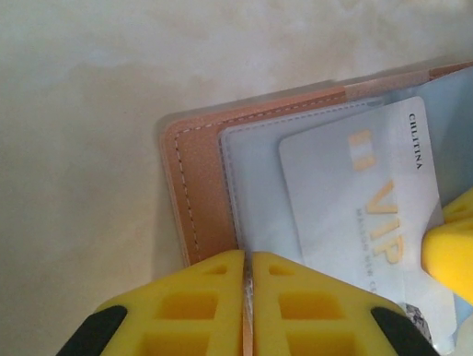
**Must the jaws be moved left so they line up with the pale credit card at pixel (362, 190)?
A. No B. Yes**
A. No

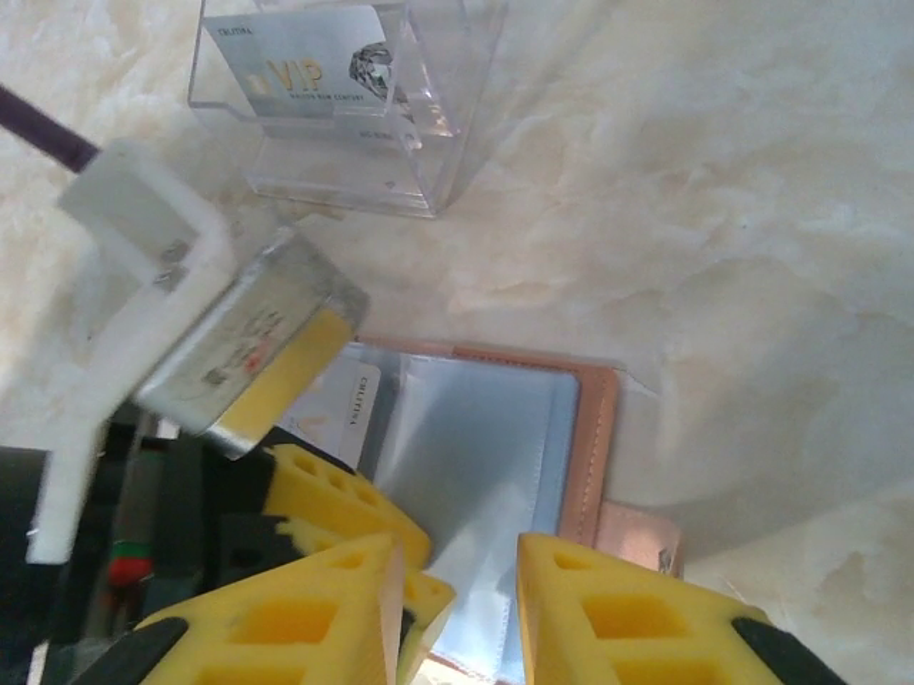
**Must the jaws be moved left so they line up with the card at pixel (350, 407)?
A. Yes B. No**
A. Yes

